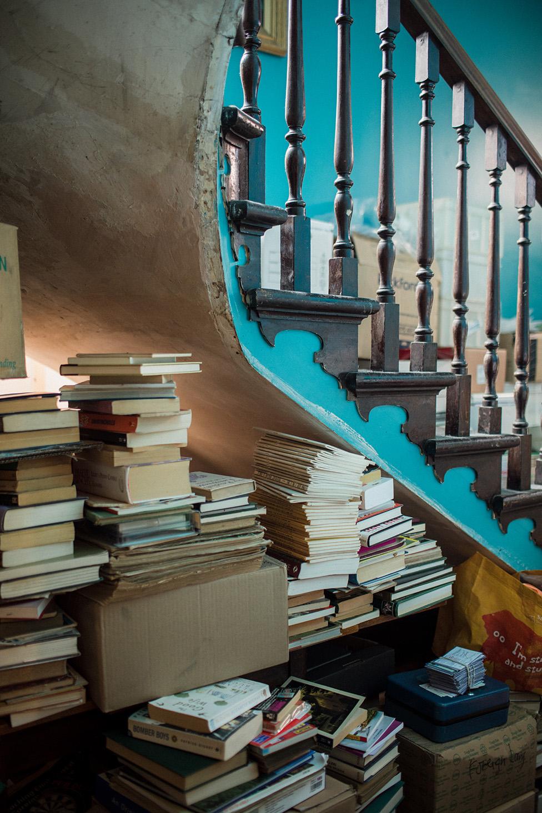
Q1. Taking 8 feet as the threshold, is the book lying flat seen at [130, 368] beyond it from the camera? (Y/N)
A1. N

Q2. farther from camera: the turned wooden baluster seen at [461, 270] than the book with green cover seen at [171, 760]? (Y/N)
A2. Y

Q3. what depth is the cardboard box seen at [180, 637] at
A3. 5.1 feet

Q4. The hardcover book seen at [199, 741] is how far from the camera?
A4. 4.7 feet

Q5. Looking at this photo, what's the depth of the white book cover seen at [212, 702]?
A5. 5.0 feet

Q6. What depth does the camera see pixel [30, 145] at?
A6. 4.9 feet

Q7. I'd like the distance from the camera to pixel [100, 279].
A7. 5.7 feet

